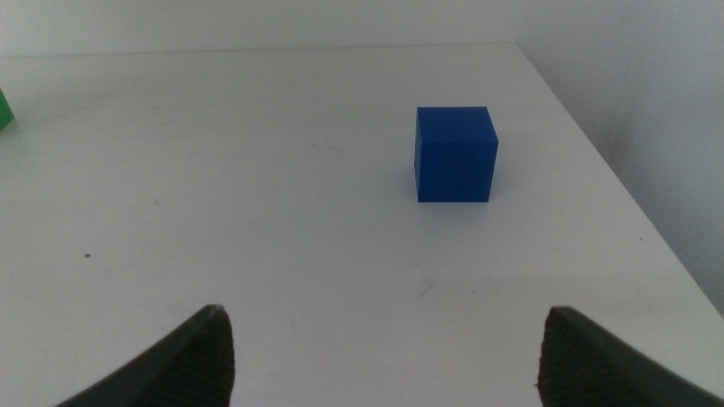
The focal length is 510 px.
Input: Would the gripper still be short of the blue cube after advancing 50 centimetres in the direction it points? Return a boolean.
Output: false
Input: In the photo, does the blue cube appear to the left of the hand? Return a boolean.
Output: false
